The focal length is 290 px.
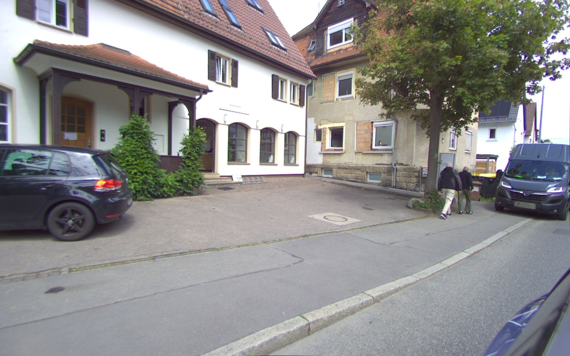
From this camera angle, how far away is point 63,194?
466cm

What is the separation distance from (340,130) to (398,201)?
1108cm

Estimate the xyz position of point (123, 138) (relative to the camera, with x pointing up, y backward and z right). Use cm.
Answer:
(94, -799, -429)

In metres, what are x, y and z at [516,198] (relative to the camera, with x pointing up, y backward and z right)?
(-0.83, -10.54, 8.40)

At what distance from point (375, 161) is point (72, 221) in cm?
1572

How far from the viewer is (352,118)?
730 inches

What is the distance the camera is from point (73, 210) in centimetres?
481

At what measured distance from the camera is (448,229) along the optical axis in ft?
24.6

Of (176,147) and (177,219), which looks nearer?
(177,219)

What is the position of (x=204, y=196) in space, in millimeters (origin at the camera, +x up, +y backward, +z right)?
(-667, -9334, -2425)

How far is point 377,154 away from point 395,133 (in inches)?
61.2

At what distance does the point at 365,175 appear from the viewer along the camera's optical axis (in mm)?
18015

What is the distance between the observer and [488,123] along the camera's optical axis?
118 feet

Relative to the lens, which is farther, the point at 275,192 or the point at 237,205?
the point at 275,192

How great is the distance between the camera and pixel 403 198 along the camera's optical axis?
12.1 m

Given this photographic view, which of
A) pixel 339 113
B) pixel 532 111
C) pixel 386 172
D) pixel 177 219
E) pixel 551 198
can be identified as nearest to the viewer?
pixel 177 219

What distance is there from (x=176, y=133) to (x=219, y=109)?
90.1 inches

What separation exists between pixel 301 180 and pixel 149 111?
8.06m

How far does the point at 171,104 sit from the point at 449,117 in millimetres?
11325

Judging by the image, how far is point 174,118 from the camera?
10823 mm

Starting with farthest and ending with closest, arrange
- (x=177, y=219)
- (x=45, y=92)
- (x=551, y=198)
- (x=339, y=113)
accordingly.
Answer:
(x=339, y=113) > (x=551, y=198) > (x=45, y=92) > (x=177, y=219)

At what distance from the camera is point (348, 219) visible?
26.0ft

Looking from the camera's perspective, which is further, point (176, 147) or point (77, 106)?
point (176, 147)
